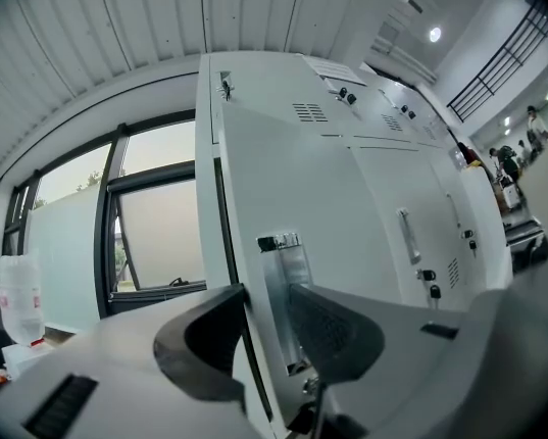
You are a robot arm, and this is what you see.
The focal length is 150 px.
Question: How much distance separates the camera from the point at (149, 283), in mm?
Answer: 911 mm.

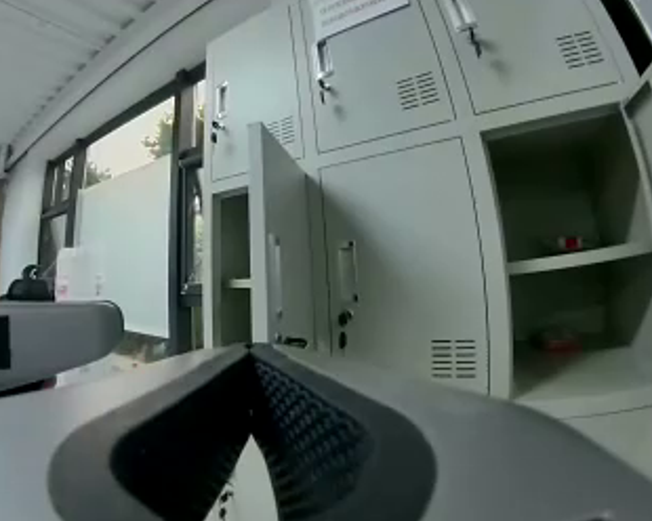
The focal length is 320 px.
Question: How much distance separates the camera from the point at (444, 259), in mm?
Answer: 519 mm.

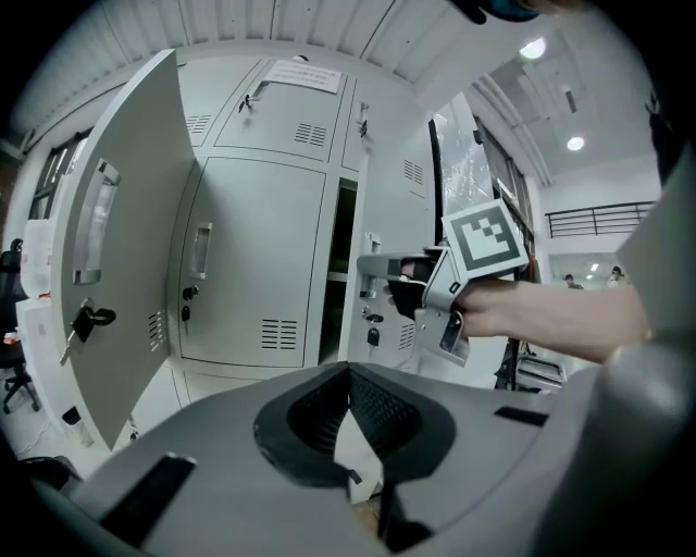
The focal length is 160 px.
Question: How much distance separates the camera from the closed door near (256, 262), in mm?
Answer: 286 mm.

